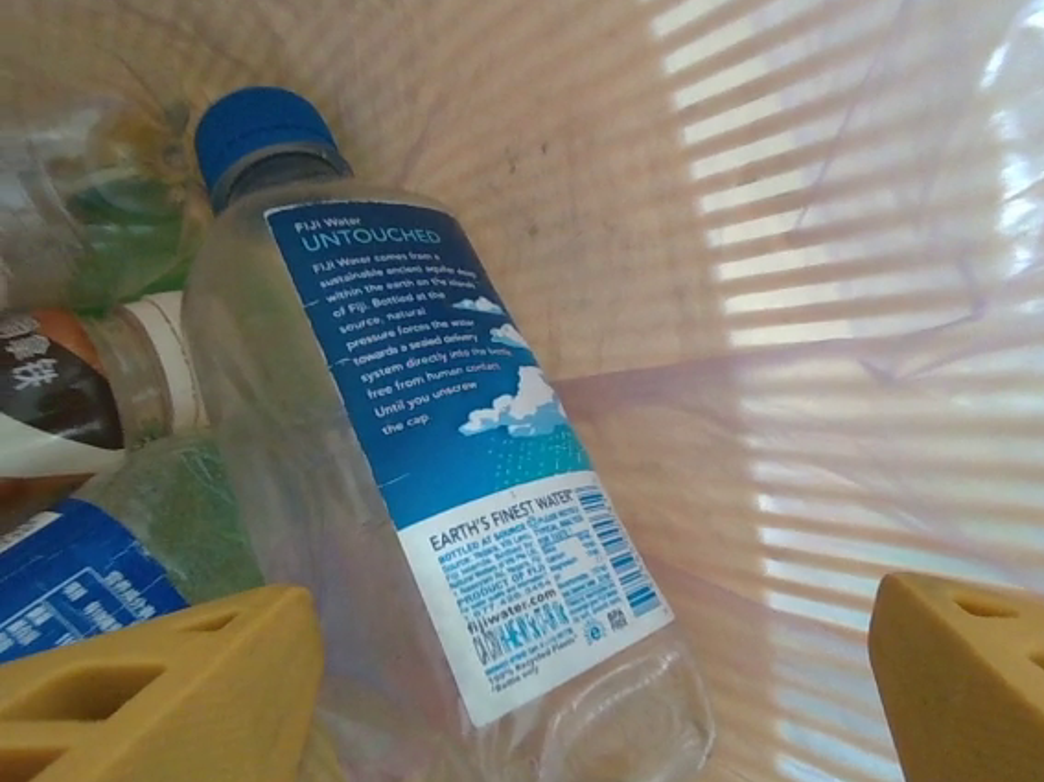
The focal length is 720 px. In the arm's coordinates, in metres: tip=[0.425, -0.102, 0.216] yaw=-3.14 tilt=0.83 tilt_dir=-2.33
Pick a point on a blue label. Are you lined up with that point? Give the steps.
Blue label: pixel (534, 582)
Where the gripper would land, going straight down: (543, 593)
Gap right in the image ~ -0.001 m
Gap up in the image ~ 0.001 m
Image right, in the arm's axes = (cos(yaw), sin(yaw)) = (cos(-3.14), sin(-3.14)) = (-1.000, -0.002)
Image up, in the arm's axes = (-sin(yaw), cos(yaw)) = (0.002, -1.000)
Move = gap right * image right + gap up * image up = -0.001 * (-1.000, -0.002) + 0.001 * (0.002, -1.000) = (0.001, -0.001) m
Target = tip + move = (0.425, -0.102) + (0.001, -0.001) = (0.426, -0.103) m
Length of the move = sqrt(0.001**2 + (-0.001)**2) = 0.001 m
Lined up (within 0.02 m)? 0.001 < 0.02, so yes
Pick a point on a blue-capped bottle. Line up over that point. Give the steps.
Blue-capped bottle: pixel (415, 481)
Where the gripper would land, going straight down: (543, 593)
Gap right in the image ~ -0.015 m
Gap up in the image ~ 0.016 m
Image right, in the arm's axes = (cos(yaw), sin(yaw)) = (cos(-3.14), sin(-3.14)) = (-1.000, -0.002)
Image up, in the arm's axes = (-sin(yaw), cos(yaw)) = (0.002, -1.000)
Move = gap right * image right + gap up * image up = -0.015 * (-1.000, -0.002) + 0.016 * (0.002, -1.000) = (0.015, -0.016) m
Target = tip + move = (0.425, -0.102) + (0.015, -0.016) = (0.440, -0.118) m
Length of the move = sqrt(0.015**2 + (-0.016)**2) = 0.022 m
Lined up before moving (within 0.02 m)? 0.022 >= 0.02, so no
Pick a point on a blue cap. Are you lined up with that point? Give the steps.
Blue cap: pixel (251, 120)
Where the gripper would land, going straight down: (543, 593)
Gap right in the image ~ -0.028 m
Gap up in the image ~ 0.090 m
Image right, in the arm's axes = (cos(yaw), sin(yaw)) = (cos(-3.14), sin(-3.14)) = (-1.000, -0.002)
Image up, in the arm's axes = (-sin(yaw), cos(yaw)) = (0.002, -1.000)
Move = gap right * image right + gap up * image up = -0.028 * (-1.000, -0.002) + 0.090 * (0.002, -1.000) = (0.028, -0.090) m
Target = tip + move = (0.425, -0.102) + (0.028, -0.090) = (0.453, -0.192) m
Length of the move = sqrt(0.028**2 + (-0.090)**2) = 0.094 m
Lined up (within 0.02 m)? 0.094 >= 0.02, so no
